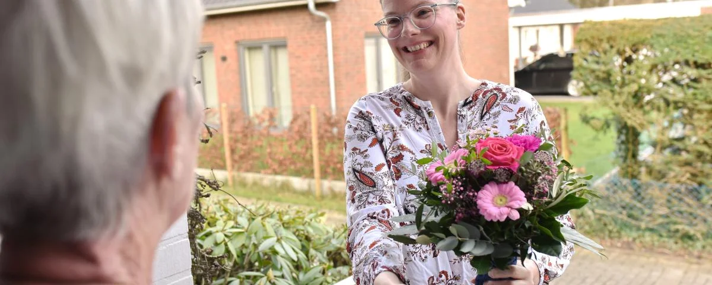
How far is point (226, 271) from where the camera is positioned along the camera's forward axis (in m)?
4.27

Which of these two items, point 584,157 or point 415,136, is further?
point 584,157

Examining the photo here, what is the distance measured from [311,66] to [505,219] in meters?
10.0

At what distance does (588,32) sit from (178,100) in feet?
23.8

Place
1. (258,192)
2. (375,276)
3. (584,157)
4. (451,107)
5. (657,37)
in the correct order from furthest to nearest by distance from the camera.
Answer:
(584,157), (258,192), (657,37), (451,107), (375,276)

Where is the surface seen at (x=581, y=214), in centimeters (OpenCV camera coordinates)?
(246, 78, 761)

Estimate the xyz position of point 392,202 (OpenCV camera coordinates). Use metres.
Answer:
(0.11, 0.18, 2.12)

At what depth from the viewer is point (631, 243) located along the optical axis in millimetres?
7238

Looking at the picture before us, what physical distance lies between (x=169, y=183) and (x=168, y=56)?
0.17m

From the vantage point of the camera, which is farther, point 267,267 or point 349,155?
point 267,267

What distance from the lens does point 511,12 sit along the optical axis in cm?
1353

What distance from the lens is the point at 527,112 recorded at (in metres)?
2.21

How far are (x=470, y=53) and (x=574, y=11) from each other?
25.4 feet

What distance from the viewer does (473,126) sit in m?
2.21

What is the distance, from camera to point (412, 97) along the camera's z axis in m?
2.31

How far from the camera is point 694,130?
6.82m

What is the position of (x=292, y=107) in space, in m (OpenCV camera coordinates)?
(-1.06, -0.58, 11.63)

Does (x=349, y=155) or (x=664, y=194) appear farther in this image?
(x=664, y=194)

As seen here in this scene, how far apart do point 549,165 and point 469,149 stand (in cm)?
20

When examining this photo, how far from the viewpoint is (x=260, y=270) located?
4375 millimetres

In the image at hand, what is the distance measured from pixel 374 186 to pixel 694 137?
18.9 feet

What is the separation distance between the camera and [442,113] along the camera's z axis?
7.50 ft

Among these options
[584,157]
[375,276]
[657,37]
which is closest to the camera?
[375,276]
